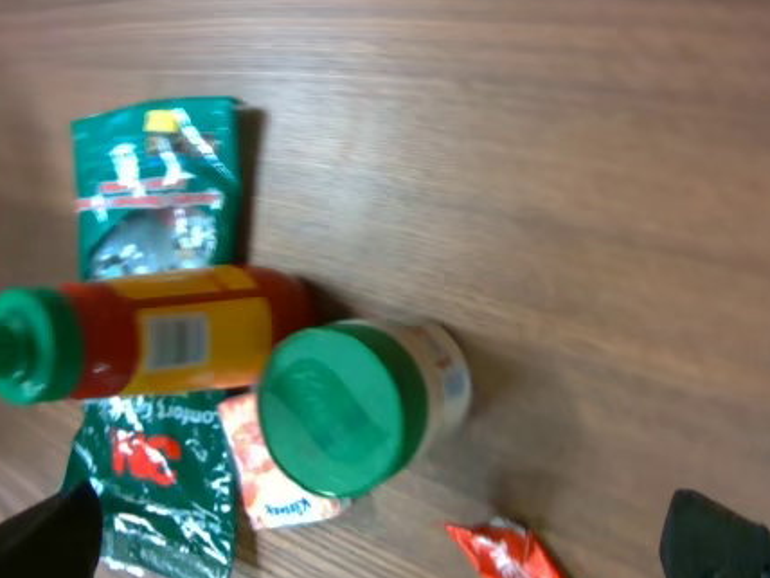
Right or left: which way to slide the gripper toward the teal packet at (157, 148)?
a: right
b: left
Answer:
b
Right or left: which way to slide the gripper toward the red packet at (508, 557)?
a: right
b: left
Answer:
a
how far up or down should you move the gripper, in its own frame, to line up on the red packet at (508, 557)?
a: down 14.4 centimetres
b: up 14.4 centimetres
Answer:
a
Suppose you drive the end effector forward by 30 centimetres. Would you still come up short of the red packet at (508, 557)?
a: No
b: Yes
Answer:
a
